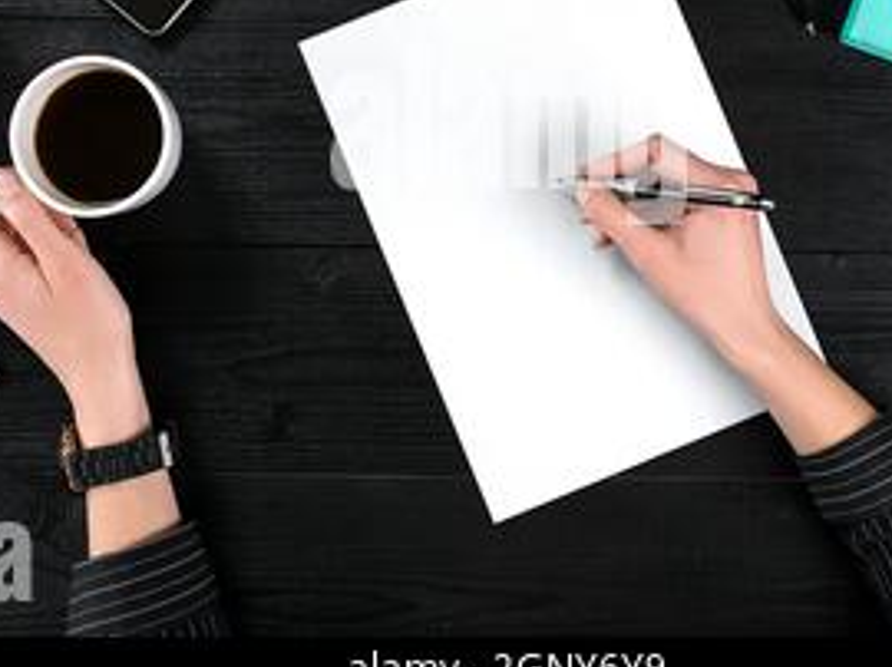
Operator: For this image, determine the depth of the black pen seen at (675, 193). Reply in plain English.
Robot: Roughly 0.847 metres from the viewpoint.
Operator: depth of the surface at (77, 397)
Reply in plain English.
Robot: Roughly 0.861 metres from the viewpoint.
Operator: From this vantage point, how far off is the surface at (523, 384)? Reply in plain English.
Robot: Its depth is about 0.892 metres.
Operator: Is the camera more than 2 metres away from the surface at (394, 31)? Write 1 for yes and 0 for no.
Robot: 0
Operator: Compute the depth of the surface at (814, 41) in camera coordinates. Reply in plain English.
Robot: Maybe 0.901 metres.
